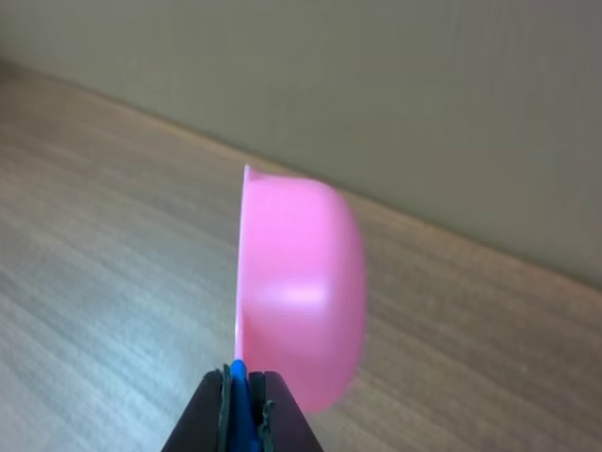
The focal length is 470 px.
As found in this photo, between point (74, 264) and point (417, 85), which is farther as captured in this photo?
point (74, 264)

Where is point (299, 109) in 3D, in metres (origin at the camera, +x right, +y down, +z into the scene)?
(-0.002, -0.095, 0.384)

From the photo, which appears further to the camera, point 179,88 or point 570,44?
point 179,88

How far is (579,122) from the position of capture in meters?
0.270

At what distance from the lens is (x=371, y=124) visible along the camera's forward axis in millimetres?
353

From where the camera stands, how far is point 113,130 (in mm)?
513

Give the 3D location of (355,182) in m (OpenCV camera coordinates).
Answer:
(0.045, -0.037, 0.408)

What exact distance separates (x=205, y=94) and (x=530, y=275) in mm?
311

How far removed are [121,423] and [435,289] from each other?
234 mm

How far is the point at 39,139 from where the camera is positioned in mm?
520

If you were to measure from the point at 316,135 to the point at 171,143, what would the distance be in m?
0.177

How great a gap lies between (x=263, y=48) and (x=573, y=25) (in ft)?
0.665

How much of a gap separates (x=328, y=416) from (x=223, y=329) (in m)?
0.096

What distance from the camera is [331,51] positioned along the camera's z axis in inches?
12.84

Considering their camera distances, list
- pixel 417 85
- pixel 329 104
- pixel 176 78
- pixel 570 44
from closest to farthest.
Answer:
pixel 570 44 < pixel 417 85 < pixel 329 104 < pixel 176 78

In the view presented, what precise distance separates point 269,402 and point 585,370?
0.944 ft

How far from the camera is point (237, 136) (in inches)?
18.07

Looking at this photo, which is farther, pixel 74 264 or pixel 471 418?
pixel 74 264

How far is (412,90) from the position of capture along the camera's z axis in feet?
1.025

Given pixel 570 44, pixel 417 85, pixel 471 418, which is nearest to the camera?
pixel 570 44

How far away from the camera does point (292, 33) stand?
1.095 feet

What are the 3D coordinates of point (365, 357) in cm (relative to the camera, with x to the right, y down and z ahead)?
(4.2, 8.7, 31.6)

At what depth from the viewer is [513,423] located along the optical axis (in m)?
0.283
